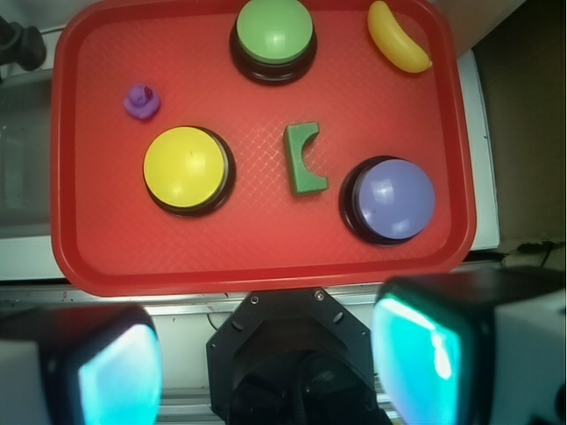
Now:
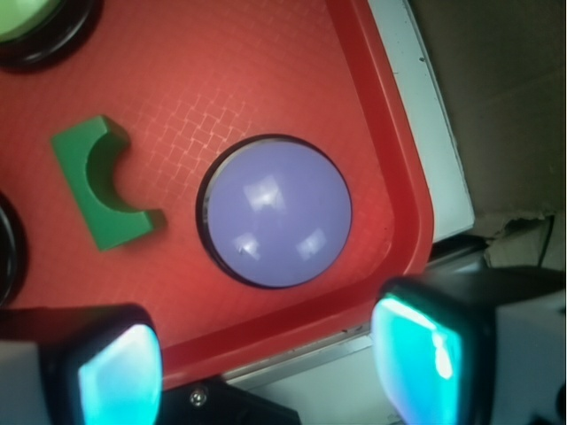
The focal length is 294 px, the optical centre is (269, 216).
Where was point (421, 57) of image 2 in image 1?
[484, 136]
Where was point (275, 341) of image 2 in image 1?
[369, 275]
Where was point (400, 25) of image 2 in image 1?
[476, 114]
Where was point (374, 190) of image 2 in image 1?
[442, 206]
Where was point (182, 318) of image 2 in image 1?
[312, 249]
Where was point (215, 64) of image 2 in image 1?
[369, 110]
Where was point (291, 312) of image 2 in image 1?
[379, 264]
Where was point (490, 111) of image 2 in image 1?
[520, 175]
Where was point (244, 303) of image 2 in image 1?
[351, 251]
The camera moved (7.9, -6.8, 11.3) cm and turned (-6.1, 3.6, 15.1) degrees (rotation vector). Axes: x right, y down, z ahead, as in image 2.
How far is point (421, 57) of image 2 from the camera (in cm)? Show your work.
Same point in image 1: (484, 136)
Lens distortion: too large to triangulate
Estimated depth ≈ 18.2 cm
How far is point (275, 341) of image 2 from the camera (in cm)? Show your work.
Same point in image 1: (369, 275)
Lens distortion: small
With the camera's turn undone = (369, 275) rotated by (6.1, -3.6, -15.1) degrees = (355, 218)
Parallax in y = 218 - 341 = -123 px
Pixels from centre = 218 - 216 = 2 px
Depth = (focal length × move down - pixels from centre × move ahead) / parallax = (294 × (-6.8) - 2 × 11.3) / (-123) = (-1999.2 - 22.6) / (-123) = -2021.8 / (-123) = 16.4 cm
